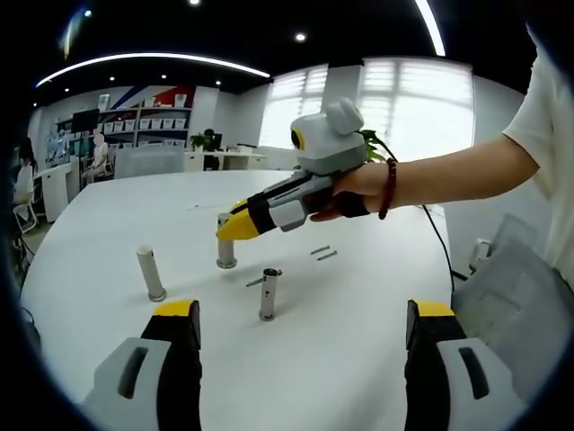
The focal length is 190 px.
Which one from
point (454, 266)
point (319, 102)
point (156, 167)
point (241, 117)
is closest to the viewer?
point (156, 167)

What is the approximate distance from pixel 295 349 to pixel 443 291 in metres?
0.290

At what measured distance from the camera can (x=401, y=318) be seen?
0.192 meters

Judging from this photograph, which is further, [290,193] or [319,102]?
[319,102]

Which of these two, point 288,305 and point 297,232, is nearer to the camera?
point 288,305

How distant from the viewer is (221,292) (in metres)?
0.212

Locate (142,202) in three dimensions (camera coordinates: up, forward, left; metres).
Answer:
(0.039, 0.440, 0.427)

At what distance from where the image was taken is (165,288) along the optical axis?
194 mm

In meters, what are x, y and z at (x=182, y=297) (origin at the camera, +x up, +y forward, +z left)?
(-0.097, 0.189, 0.127)

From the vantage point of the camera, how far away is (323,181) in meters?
0.177

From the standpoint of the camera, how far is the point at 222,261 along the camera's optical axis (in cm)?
22.5

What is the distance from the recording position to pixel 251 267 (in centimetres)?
27.3

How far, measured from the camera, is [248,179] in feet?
3.051

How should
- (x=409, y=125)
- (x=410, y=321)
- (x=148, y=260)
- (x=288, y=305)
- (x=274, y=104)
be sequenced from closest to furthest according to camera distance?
(x=410, y=321), (x=148, y=260), (x=288, y=305), (x=409, y=125), (x=274, y=104)

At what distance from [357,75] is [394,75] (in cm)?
60.9

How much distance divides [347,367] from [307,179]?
0.686 ft

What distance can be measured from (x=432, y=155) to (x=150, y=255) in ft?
8.361

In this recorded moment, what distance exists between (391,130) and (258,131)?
10.147ft

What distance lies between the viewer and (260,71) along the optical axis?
322.0 centimetres

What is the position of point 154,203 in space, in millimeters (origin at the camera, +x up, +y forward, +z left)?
(35, 448, 379)

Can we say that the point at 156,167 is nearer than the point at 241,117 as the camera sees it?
Yes

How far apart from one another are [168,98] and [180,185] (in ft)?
16.191

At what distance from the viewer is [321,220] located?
24.6cm
